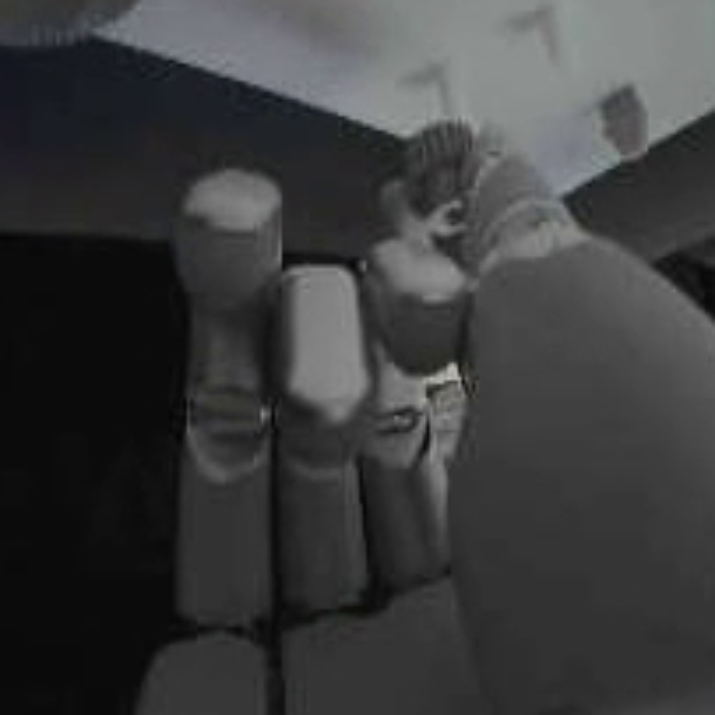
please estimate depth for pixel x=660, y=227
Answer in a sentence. I'd say 42.9 cm.
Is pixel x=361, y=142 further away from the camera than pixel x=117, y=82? Yep
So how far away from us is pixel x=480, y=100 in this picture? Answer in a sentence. I'd say 17.2 cm.
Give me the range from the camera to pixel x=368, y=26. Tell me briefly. Roughly 13.0 cm.
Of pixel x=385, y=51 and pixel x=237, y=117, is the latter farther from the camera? Yep
